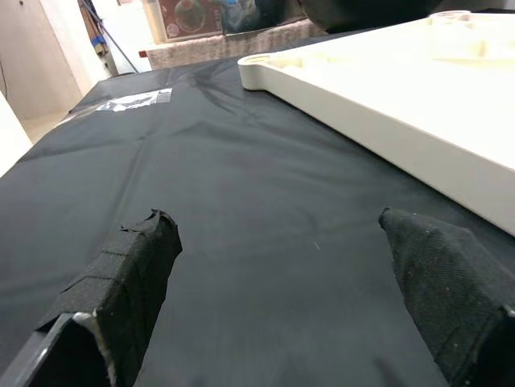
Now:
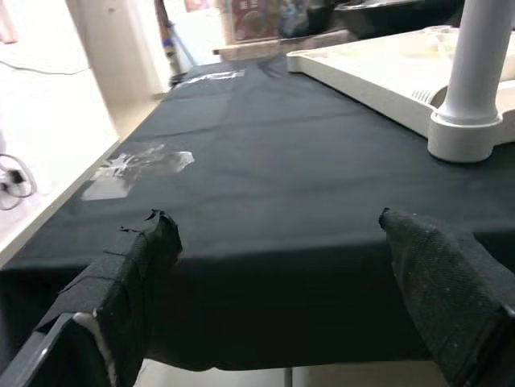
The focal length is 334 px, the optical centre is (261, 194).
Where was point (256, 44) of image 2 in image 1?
[194, 42]
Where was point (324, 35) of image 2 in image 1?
[280, 28]
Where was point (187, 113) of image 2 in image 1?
[47, 201]
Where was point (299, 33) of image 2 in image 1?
[248, 26]
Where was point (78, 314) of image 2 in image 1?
on the gripper
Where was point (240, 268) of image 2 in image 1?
out of view
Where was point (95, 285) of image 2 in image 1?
on the gripper
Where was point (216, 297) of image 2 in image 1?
out of view
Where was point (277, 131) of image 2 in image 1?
[230, 287]
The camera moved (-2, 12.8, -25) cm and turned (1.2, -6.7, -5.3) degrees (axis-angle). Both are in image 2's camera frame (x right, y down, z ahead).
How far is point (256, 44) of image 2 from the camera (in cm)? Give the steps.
Same point in image 1: (194, 42)
Lens distortion: small
Corrected for the turn = (194, 42) rotated by (-1.2, 6.7, 5.3) degrees = (248, 49)
Disparity in x = 248 - 256 = -8 px, too small to triangulate
Depth: about 124.1 cm
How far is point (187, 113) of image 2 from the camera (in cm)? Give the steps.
Same point in image 1: (47, 201)
Lens distortion: small
Corrected for the turn = (47, 201) rotated by (-1.2, 6.7, 5.3) degrees = (98, 191)
Disparity in x = 98 - 187 = -89 px
Pixels from centre = 98 - 261 = -163 px
Depth = (focal length * move right - pixels from centre * move ahead) / disparity = (334 * (-2) - (-163) * (-25)) / (-89) = (-668 - 4075) / (-89) = -4743 / (-89) = 53.3 cm
